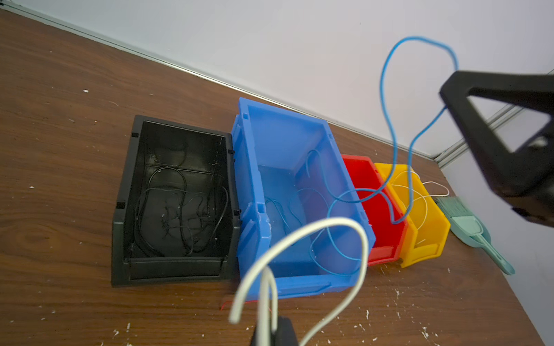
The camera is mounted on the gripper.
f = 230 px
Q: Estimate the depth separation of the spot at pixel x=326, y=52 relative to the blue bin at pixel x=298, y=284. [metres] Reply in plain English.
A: Something like 0.289 m.
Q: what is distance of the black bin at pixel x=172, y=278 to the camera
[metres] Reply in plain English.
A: I'd say 0.238 m.
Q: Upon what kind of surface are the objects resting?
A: A brown, wood-look surface
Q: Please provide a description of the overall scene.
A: Four open bins in black, blue, red and yellow stand in a row on a brown wood-look surface beside a pale wall. Black, blue and white cables are visible in and around the bins, and a dark gripper part extends in from the right. A greenish dustpan-like item lies near the yellow bin, and small pale scraps are scattered across the surface.
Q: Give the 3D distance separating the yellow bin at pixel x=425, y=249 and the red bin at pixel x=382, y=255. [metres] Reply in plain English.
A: Estimated: 0.104 m.
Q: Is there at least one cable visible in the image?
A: Yes, there is.
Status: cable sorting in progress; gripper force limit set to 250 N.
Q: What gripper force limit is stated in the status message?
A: 250 N
